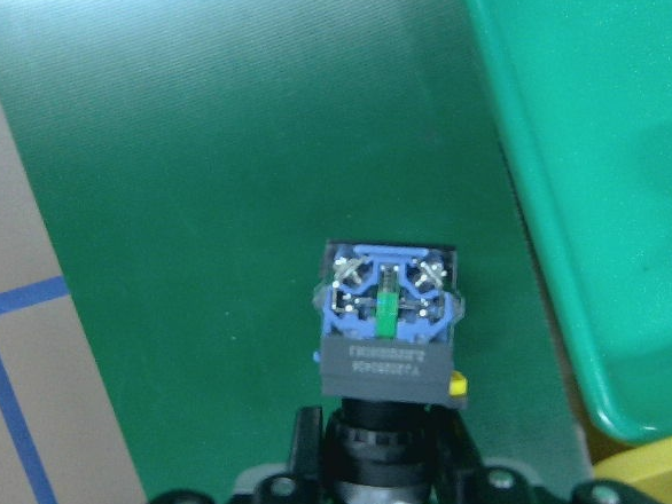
Query: For this image, determine the depth of pixel 217,338.
Result: 18.1 centimetres
Query: Any idea how far pixel 400,99 is from pixel 452,214?
Result: 4.0 centimetres
Query: Please tell me whether pixel 352,285 or pixel 619,34 is farther from the camera.
Result: Pixel 619,34
Query: 40 centimetres — is pixel 492,375 closer than that to the camera? Yes or no?
Result: Yes
Query: Who is nearer to the camera, pixel 44,343 or pixel 400,99?
Result: Pixel 400,99
Query: Need depth of pixel 452,214 from the camera.
Result: 17.1 centimetres
